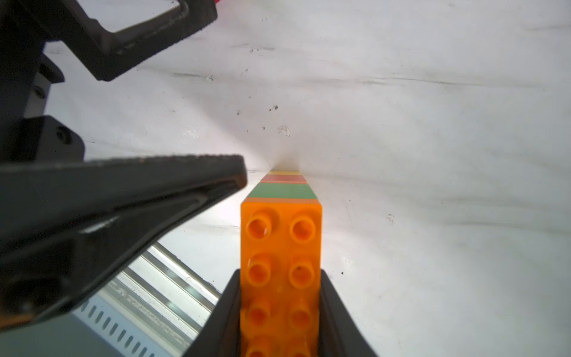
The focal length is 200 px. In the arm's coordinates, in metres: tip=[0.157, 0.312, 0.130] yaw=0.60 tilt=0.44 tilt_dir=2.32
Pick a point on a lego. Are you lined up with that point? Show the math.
Lego: at (280, 236)
Spot straight below the gripper: (280, 285)
Error right in the image ≈ 0.002 m
Error up in the image ≈ 0.028 m
Image right, in the arm's axes = (cos(yaw), sin(yaw)) = (cos(0.60), sin(0.60)) = (0.825, 0.565)
Image up, in the arm's axes = (-sin(yaw), cos(yaw)) = (-0.565, 0.825)
Move = error right × image right + error up × image up = 0.002 × (0.825, 0.565) + 0.028 × (-0.565, 0.825) = (-0.014, 0.024) m
Target = tip + move = (0.157, 0.312) + (-0.014, 0.024) = (0.143, 0.336) m
Distance to move = √((-0.014)² + 0.024²) = 0.028 m
Lined up (within 0.02 m)? 0.028 ≥ 0.02, so no
